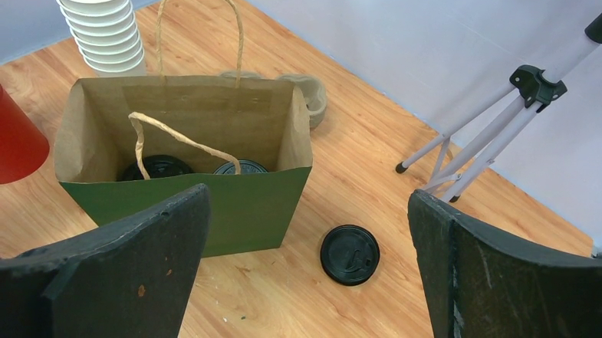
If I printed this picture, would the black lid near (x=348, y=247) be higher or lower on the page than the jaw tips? Lower.
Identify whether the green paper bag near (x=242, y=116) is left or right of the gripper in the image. Left.
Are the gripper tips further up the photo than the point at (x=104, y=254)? Yes.
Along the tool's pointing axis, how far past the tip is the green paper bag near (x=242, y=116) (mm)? Around 207mm.
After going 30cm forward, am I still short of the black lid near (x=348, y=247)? No.
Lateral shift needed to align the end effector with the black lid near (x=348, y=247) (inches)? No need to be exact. Right by 2in.
